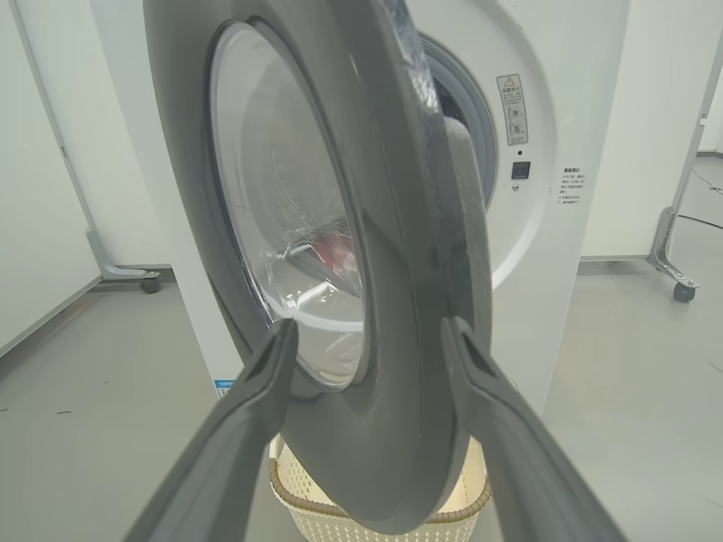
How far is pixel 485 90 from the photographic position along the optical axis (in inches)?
17.04

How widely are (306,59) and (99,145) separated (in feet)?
3.799

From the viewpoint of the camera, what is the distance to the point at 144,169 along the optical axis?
0.470 meters

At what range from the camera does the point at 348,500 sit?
9.46 inches

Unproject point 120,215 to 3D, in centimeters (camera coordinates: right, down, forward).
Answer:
(-71.9, -16.4, 110.1)

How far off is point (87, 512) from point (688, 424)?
3.389 ft

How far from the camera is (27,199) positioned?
918 mm

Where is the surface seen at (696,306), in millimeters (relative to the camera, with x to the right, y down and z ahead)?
(930, 97, 981)

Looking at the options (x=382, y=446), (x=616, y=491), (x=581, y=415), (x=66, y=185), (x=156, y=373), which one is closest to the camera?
(x=382, y=446)

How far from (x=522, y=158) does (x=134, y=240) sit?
112.7 cm

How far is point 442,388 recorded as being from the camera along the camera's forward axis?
0.443ft

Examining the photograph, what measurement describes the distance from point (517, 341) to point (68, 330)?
3.877 feet

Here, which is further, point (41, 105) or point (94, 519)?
point (41, 105)

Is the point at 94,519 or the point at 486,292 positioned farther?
the point at 94,519

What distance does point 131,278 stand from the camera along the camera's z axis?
116.6 cm

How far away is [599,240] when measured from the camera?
3.621ft

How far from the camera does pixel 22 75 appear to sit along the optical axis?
2.917 feet

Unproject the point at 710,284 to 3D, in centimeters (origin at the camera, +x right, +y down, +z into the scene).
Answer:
(106.7, 4.1, 107.9)

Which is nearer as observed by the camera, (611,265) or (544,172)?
(544,172)

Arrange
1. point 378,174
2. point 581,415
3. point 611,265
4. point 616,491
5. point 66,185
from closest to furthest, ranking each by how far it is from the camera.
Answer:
point 378,174
point 616,491
point 581,415
point 66,185
point 611,265

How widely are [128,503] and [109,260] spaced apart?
0.856 metres

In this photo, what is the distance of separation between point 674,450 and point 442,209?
76.2cm

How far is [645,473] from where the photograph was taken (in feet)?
1.803
